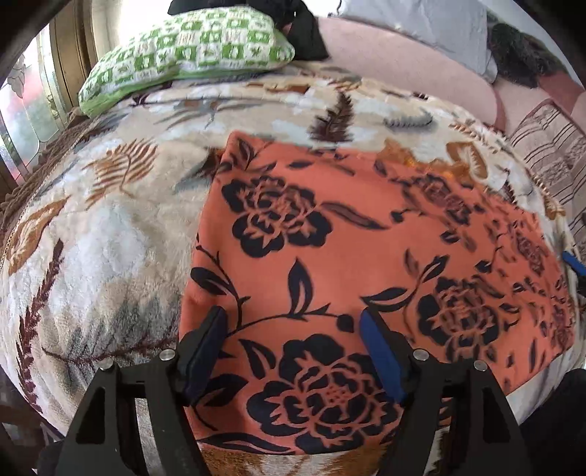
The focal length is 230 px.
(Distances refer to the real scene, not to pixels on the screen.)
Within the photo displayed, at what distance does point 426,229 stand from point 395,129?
26.2 centimetres

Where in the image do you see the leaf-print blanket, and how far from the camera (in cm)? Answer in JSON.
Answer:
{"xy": [110, 238], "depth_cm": 14.2}

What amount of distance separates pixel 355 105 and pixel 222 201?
349mm

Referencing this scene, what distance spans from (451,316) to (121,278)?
235 mm

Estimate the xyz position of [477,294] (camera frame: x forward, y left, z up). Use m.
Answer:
(0.128, -0.144, -0.033)

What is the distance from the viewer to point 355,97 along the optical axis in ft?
1.182

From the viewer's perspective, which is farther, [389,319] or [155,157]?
[155,157]

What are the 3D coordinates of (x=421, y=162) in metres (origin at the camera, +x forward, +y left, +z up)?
(0.248, -0.174, 0.119)

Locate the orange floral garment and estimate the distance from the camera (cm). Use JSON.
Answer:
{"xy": [366, 264], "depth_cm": 13.8}

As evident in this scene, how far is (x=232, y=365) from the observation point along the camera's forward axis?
102 mm

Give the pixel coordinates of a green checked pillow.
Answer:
(190, 48)

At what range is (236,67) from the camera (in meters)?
0.339

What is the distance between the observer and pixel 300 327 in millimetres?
118

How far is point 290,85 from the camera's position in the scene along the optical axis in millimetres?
346

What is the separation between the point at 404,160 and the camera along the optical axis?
8.76 inches

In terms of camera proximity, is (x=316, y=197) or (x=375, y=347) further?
(x=316, y=197)

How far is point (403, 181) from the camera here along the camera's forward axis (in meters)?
0.191

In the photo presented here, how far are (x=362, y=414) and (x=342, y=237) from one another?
0.110m

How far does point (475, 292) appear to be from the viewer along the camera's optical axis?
0.129m

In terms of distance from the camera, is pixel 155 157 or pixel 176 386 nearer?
pixel 176 386
